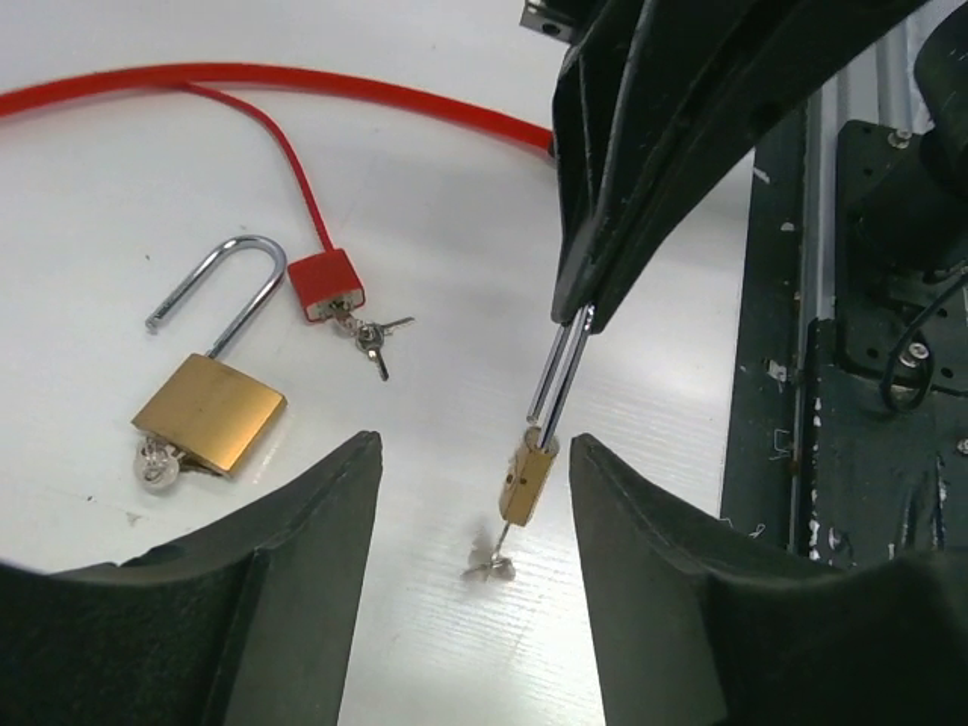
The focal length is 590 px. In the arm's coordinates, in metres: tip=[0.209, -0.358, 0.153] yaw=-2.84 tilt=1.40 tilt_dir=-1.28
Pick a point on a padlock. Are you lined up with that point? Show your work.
Padlock: pixel (206, 416)
Going straight down, the gripper lands at: (463, 562)
Error right in the image ≈ -0.122 m
Error up in the image ≈ 0.061 m
Image right, in the arm's axes = (cos(yaw), sin(yaw)) = (cos(-2.84), sin(-2.84)) = (-0.955, -0.297)
Image up, in the arm's axes = (-sin(yaw), cos(yaw)) = (0.297, -0.955)
Move = error right * image right + error up * image up = -0.122 * (-0.955, -0.297) + 0.061 * (0.297, -0.955) = (0.135, -0.022) m
Target = tip + move = (0.209, -0.358) + (0.135, -0.022) = (0.344, -0.380) m
Length of the move = sqrt(0.135^2 + (-0.022)^2) = 0.137 m
Lined up (within 0.02 m)? 0.137 >= 0.02, so no
